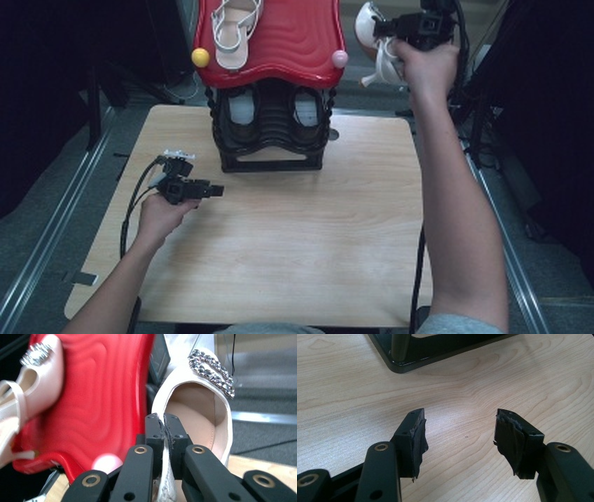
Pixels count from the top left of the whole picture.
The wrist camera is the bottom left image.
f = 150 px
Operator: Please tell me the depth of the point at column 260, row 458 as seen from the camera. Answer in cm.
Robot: 101.4 cm
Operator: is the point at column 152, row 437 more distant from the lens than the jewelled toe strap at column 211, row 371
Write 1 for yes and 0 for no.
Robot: 0
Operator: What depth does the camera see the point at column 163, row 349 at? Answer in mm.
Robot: 1771 mm
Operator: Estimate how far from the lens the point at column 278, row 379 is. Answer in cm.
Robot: 134.9 cm
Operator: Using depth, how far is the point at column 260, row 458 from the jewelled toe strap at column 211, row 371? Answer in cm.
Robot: 116.1 cm
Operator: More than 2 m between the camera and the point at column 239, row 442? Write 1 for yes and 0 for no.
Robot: 0
